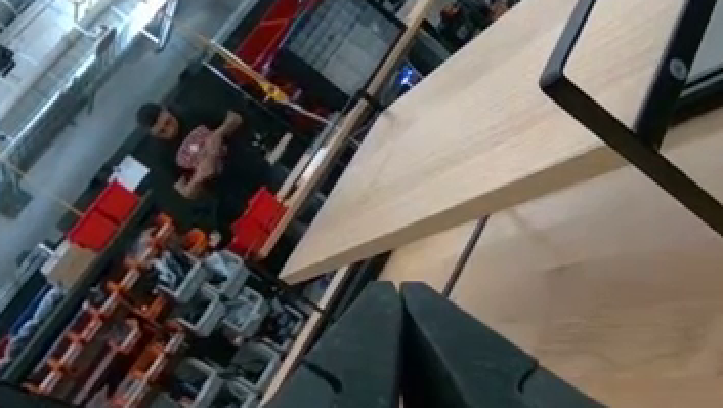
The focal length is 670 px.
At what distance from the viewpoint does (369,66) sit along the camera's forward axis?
2.637 meters

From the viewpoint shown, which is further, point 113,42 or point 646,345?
point 113,42

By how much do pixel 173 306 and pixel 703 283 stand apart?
2036mm

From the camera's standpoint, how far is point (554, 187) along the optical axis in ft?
0.857

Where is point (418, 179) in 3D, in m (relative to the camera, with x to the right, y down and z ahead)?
(0.034, -0.015, 0.399)

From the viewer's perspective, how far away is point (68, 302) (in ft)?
7.068

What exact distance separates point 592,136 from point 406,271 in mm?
555

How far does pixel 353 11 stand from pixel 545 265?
7.615 ft

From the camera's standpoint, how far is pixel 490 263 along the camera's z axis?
0.611 meters

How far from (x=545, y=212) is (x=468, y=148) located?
0.254 m

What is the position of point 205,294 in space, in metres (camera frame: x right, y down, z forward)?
(-0.529, 0.306, 2.243)

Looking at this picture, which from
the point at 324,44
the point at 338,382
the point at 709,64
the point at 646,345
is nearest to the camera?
the point at 338,382

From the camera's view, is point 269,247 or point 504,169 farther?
point 269,247

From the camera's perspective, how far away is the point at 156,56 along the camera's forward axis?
12.416 ft

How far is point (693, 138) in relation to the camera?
47.1 centimetres

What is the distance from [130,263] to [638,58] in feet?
7.153

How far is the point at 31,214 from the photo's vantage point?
356.3 cm

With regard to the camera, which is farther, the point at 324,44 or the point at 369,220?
the point at 324,44

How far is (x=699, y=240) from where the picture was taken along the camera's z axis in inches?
15.67

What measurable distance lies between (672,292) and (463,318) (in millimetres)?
346

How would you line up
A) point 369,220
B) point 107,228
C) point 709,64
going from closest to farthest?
point 369,220
point 709,64
point 107,228

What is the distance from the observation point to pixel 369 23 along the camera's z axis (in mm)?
2697

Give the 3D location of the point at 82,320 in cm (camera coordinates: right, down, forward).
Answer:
(-93.0, 39.0, 218.0)
